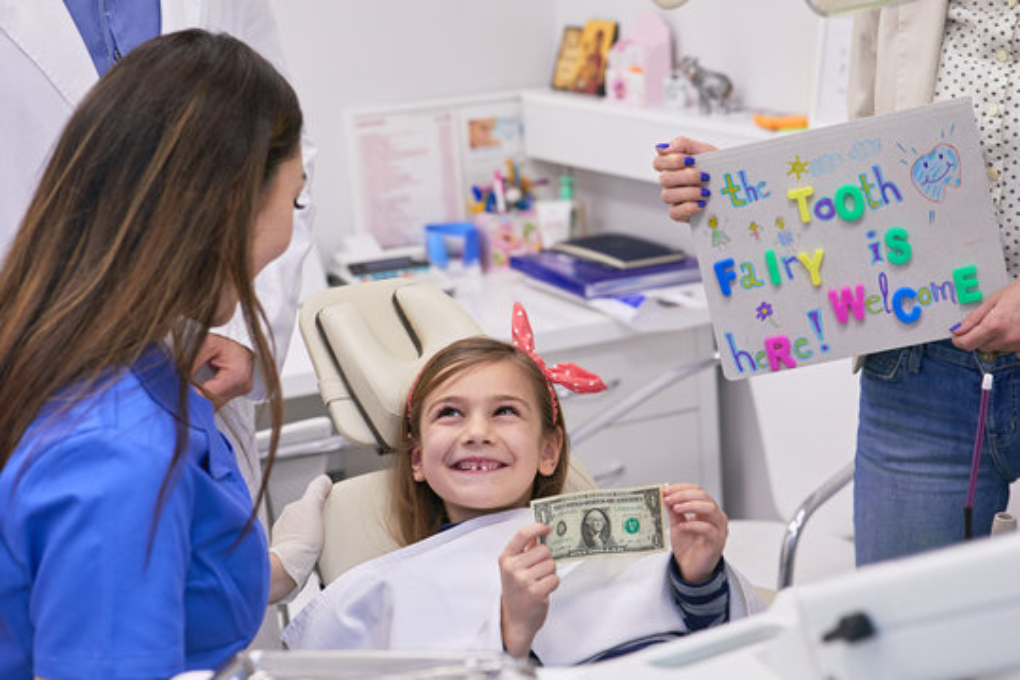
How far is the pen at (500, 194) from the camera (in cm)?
345.5
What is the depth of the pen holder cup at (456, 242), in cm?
336.9
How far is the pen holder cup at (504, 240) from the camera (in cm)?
337.3
